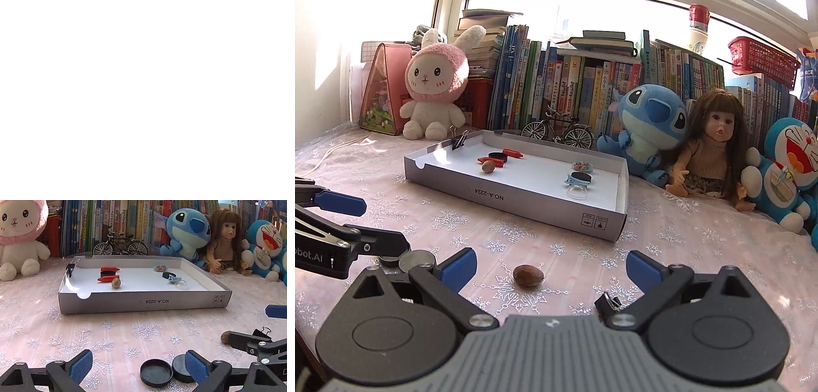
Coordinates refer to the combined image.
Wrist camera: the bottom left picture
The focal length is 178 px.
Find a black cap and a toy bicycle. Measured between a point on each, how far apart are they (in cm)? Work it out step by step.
Black cap: pixel (156, 373), depth ≈ 17.5 cm
Toy bicycle: pixel (121, 246), depth ≈ 56.3 cm
Offset across the image ≈ 28.5 cm
Depth offset = 56.3 − 17.5 = 38.8 cm
Straight-line distance = √(offset across the image² + depth offset²) = √(28.5² + 38.8²) = 48.1 cm
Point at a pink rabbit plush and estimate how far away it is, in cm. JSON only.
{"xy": [19, 228], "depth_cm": 31.8}
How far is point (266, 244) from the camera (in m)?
0.521
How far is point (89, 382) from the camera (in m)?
0.159
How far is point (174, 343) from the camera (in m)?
0.221
